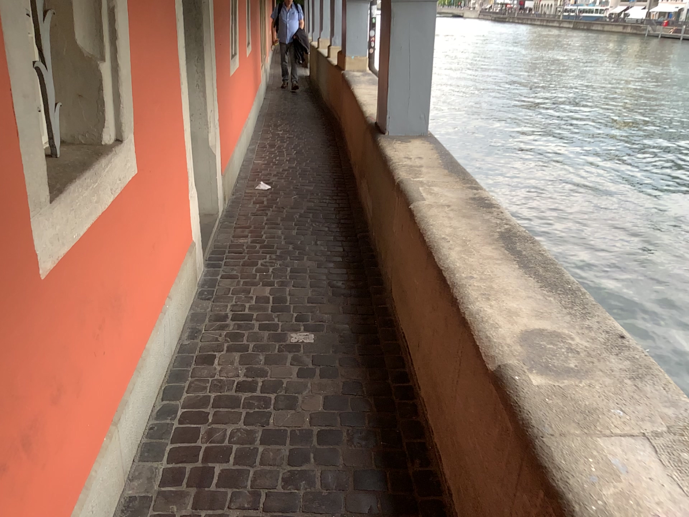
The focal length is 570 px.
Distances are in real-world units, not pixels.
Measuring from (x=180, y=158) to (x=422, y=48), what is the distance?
6.10ft

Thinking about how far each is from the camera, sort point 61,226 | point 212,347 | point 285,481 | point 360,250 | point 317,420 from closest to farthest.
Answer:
1. point 61,226
2. point 285,481
3. point 317,420
4. point 212,347
5. point 360,250

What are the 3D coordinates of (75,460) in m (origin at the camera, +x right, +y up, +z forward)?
(-0.64, -0.49, 1.40)

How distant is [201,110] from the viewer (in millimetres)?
3320

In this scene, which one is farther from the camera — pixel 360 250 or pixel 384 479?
pixel 360 250

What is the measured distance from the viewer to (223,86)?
419cm

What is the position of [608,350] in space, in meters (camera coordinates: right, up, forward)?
(0.70, -0.24, 1.49)

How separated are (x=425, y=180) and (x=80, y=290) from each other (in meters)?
1.84

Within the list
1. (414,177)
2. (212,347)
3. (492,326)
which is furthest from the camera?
(414,177)

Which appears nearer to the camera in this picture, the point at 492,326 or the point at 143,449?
the point at 492,326

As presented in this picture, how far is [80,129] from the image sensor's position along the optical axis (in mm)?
1771

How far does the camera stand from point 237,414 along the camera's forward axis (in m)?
2.12

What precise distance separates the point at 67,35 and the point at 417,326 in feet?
5.07

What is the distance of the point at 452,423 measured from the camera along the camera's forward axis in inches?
67.9

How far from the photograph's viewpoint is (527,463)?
45.7 inches

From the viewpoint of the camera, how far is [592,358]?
4.75 ft

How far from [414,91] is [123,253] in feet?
8.17

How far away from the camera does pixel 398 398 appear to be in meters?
2.25

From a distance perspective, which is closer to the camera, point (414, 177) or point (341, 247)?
point (414, 177)

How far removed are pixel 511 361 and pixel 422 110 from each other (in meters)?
2.70

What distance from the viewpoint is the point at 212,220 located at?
395 cm

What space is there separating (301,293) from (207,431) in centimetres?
116

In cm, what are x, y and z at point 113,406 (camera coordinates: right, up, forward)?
(-66, -43, 168)
